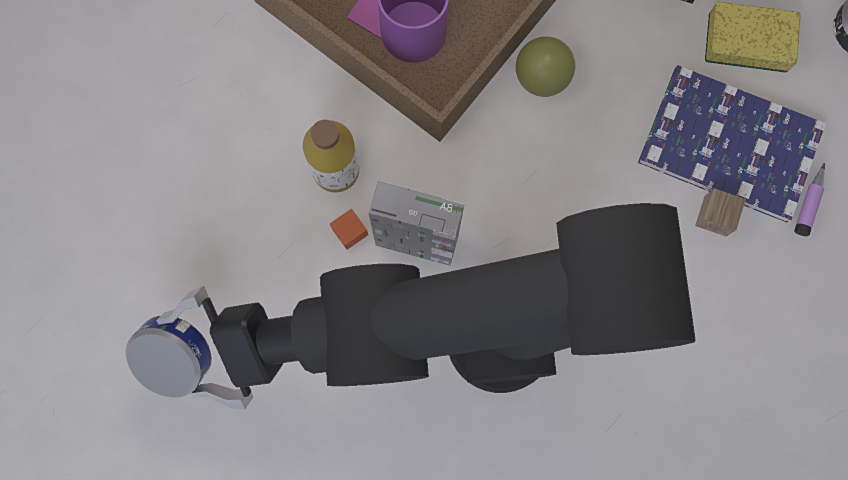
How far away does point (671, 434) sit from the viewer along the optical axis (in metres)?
1.153

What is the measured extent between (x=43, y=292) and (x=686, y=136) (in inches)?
31.57

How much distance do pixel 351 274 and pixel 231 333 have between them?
0.146m

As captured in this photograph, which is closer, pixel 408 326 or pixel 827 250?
pixel 408 326

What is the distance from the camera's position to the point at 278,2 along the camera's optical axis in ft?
3.890

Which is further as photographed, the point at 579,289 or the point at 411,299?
the point at 411,299

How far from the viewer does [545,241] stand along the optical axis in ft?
3.931

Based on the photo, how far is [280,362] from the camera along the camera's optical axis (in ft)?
3.205

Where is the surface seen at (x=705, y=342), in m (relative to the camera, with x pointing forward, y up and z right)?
(1.175, -0.122, 0.335)

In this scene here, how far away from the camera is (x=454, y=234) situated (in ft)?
3.344

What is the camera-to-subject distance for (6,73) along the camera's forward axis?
4.058 feet

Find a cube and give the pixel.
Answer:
(720, 212)

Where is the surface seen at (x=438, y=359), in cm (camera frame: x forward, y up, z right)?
(116.9, -14.2, 1.7)

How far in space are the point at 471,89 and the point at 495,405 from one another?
1.228 ft

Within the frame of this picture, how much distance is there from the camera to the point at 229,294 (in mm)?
1183

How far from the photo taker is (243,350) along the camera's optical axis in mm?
973

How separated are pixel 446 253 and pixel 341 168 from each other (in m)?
0.153

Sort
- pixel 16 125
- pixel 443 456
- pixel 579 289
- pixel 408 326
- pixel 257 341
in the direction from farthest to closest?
pixel 16 125, pixel 443 456, pixel 257 341, pixel 408 326, pixel 579 289

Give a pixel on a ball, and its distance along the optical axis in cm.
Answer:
[545,66], 116.8 cm
